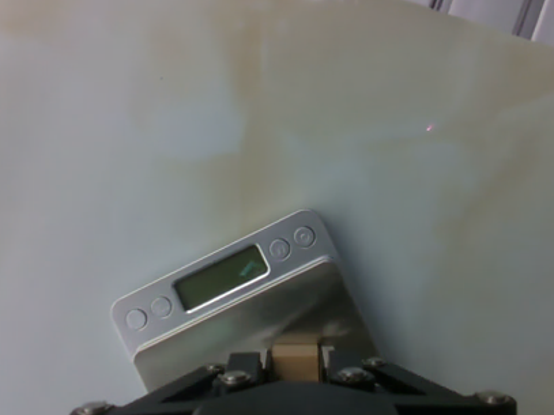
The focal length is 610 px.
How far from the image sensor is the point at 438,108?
0.278 meters

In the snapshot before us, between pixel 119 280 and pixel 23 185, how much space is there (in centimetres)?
6.4

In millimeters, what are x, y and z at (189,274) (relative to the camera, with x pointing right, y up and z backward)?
(-39, -30, -279)

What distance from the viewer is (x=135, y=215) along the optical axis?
29.2 centimetres

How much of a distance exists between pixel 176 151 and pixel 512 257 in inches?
6.39

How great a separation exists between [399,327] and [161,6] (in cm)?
18.6

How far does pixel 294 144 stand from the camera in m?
0.284

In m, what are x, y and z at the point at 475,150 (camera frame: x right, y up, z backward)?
(0.091, 0.026, -0.277)

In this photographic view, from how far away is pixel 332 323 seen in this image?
0.883 ft

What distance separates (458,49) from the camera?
276mm

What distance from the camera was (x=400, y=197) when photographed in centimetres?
28.1

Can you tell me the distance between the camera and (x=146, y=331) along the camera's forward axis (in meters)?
0.279

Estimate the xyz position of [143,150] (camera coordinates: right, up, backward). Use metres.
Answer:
(-0.062, 0.027, -0.291)

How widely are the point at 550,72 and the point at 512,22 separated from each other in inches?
1.13

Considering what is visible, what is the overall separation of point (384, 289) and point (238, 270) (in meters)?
0.067

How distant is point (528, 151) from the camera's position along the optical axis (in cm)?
27.5

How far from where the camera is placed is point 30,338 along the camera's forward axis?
0.975 ft

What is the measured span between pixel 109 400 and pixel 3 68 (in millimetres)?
163
